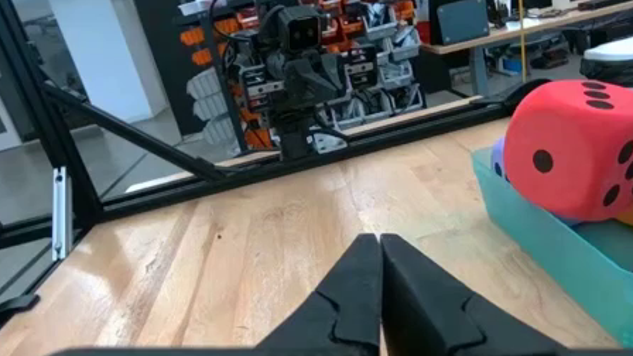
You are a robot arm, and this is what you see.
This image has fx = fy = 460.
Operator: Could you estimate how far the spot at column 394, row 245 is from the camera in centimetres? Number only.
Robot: 9.7
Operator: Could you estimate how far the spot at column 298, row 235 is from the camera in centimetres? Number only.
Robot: 55.9
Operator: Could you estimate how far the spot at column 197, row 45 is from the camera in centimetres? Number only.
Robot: 323.0
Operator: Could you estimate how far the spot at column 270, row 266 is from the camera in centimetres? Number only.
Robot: 50.5
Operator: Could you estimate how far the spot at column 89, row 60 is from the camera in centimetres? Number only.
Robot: 511.5
